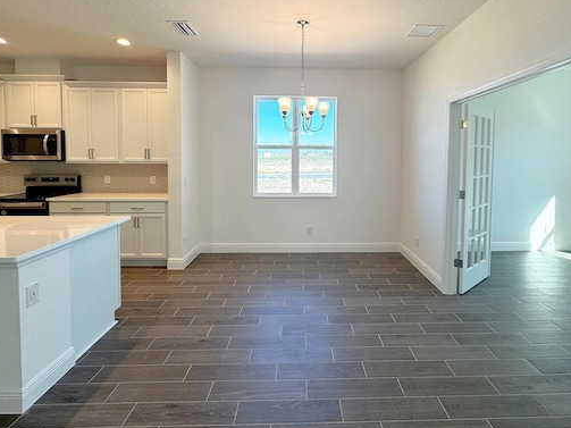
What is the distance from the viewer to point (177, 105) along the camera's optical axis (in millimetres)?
5537

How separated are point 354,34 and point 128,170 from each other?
12.2ft

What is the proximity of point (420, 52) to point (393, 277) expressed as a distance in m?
2.81

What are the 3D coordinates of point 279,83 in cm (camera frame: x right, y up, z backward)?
(-8, 192, -641)

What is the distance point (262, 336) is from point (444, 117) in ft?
9.68

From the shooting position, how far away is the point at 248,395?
2.57m

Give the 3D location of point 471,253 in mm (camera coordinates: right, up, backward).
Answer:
(2026, -432, -4623)

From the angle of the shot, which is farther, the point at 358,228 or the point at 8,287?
the point at 358,228

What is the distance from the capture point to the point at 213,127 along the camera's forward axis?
6.47 metres

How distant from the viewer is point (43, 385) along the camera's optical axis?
2.61 metres

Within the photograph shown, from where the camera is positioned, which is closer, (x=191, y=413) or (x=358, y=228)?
(x=191, y=413)

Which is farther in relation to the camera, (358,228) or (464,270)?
(358,228)

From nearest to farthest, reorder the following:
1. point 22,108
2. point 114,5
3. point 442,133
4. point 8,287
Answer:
point 8,287, point 114,5, point 442,133, point 22,108

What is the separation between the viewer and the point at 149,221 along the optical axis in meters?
5.73

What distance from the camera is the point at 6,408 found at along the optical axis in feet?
7.92

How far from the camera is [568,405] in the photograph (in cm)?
237

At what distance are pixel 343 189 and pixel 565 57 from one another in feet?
14.0

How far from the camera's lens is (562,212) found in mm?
6730

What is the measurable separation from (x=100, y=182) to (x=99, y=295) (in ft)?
11.3

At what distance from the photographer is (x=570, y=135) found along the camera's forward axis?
21.7 ft

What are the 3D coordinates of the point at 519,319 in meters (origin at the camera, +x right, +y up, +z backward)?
(2.06, -0.93, -3.72)

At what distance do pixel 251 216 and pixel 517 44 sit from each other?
4.38 meters

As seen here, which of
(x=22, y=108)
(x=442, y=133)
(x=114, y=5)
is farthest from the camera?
(x=22, y=108)
